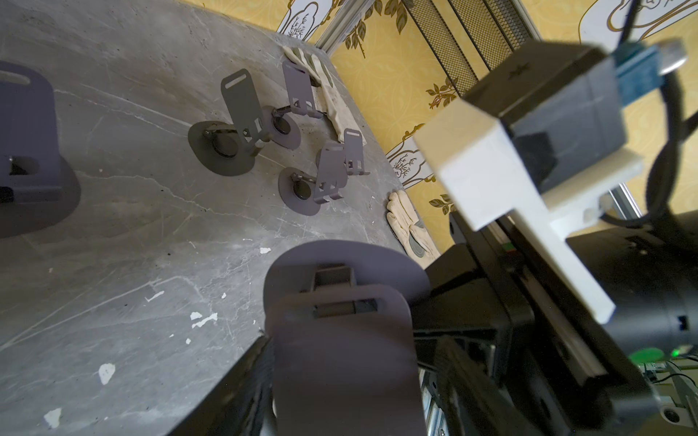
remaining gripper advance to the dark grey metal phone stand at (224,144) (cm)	27.7
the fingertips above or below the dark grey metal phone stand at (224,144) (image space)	below
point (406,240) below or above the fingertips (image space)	above
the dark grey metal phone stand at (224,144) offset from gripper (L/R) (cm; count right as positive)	-17.4
